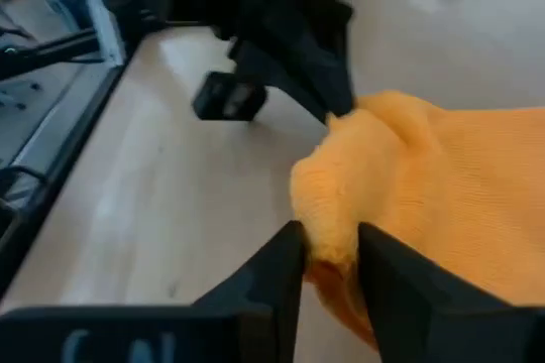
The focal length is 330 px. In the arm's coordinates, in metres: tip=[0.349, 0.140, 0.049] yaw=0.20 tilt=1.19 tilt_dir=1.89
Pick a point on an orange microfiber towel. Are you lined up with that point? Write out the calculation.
Orange microfiber towel: pixel (489, 186)
Spot straight below the gripper: (334, 238)
Gap right in the image ≈ 0.074 m
Gap up in the image ≈ 0.052 m
Image right, in the arm's axes = (cos(yaw), sin(yaw)) = (cos(0.20), sin(0.20)) = (0.980, 0.199)
Image up, in the arm's axes = (-sin(yaw), cos(yaw)) = (-0.199, 0.980)
Move = gap right × image right + gap up × image up = 0.074 × (0.980, 0.199) + 0.052 × (-0.199, 0.980) = (0.062, 0.066) m
Goal = tip + move = (0.349, 0.140) + (0.062, 0.066) = (0.411, 0.206) m
Distance to move = √(0.062² + 0.066²) = 0.091 m
Lined up (within 0.02 m)? 0.091 ≥ 0.02, so no
